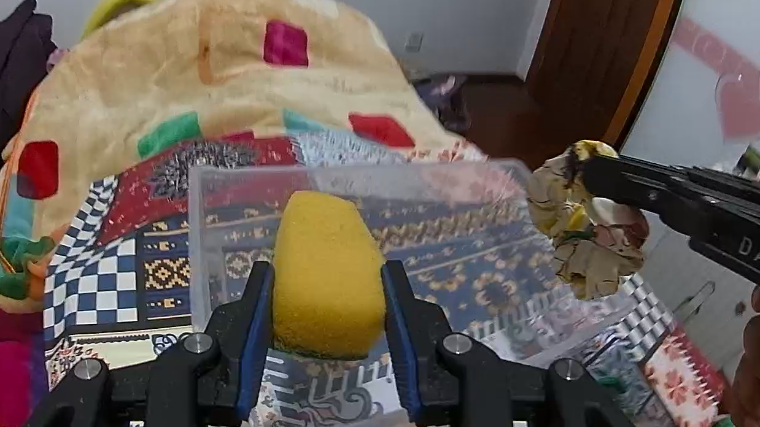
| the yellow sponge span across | 3.2 cm. |
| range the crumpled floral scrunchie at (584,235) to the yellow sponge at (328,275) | 12.7 cm. |
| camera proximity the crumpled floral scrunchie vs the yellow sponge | The yellow sponge. |
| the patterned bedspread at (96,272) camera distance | 22.2 cm. |
